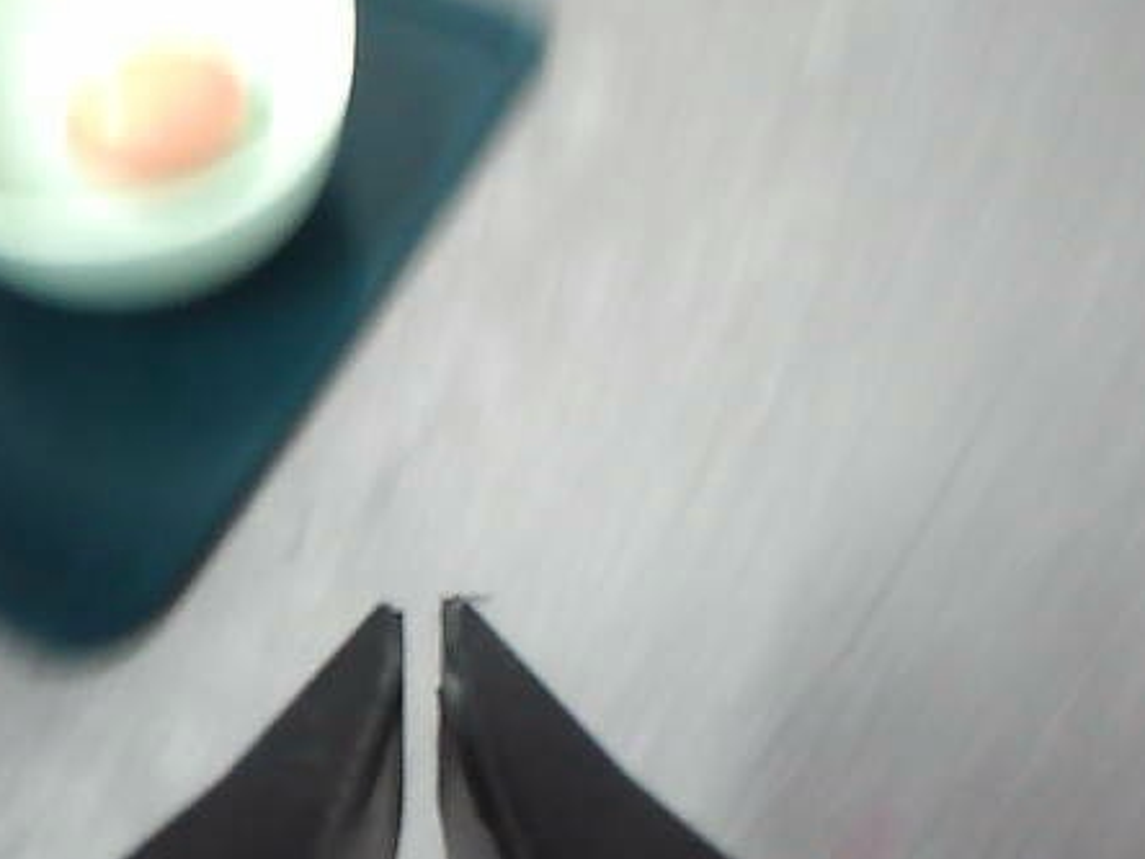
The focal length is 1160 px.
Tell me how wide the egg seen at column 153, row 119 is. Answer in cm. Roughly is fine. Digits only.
6
